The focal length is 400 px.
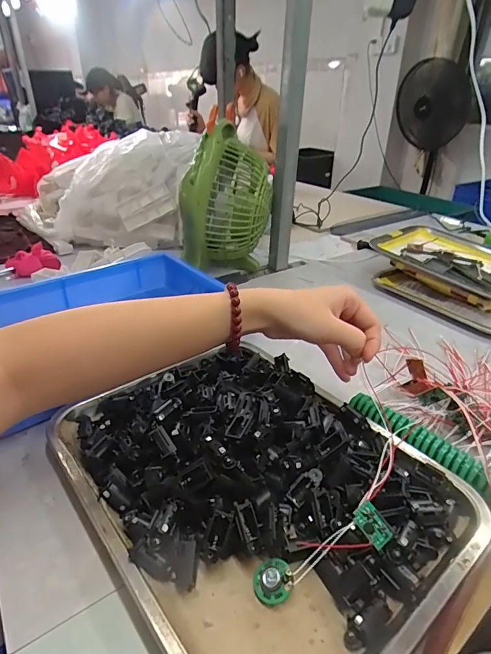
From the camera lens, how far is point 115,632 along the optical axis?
26.8cm

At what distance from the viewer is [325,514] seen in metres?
0.314

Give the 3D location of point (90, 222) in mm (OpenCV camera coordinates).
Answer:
(-324, -219, 844)

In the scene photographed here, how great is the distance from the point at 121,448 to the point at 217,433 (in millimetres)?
88

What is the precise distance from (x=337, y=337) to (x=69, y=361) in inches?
8.72

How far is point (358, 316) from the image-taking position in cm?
37.4

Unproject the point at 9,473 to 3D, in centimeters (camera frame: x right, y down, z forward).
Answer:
(-22.0, 13.7, 37.7)

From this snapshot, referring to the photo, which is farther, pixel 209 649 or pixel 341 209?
pixel 341 209

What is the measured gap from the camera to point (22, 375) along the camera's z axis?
29.0 cm

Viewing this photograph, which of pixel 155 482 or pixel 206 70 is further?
pixel 206 70

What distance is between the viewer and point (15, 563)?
0.305 m

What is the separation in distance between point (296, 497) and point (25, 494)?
238mm

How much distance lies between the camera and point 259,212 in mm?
685

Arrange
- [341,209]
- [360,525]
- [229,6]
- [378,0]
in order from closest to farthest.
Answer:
[360,525], [378,0], [229,6], [341,209]

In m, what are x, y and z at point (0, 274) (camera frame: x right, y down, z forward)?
(-0.443, -0.094, 0.729)

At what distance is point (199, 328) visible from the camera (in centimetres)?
34.8

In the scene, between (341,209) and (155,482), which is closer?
(155,482)

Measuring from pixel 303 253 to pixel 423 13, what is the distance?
7.197 ft

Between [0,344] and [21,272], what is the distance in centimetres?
51.3

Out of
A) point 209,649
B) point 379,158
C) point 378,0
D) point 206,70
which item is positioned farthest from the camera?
point 379,158

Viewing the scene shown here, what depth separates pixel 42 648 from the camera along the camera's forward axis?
25.9 cm

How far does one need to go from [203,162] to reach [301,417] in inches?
17.09

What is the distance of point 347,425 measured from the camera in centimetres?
40.4
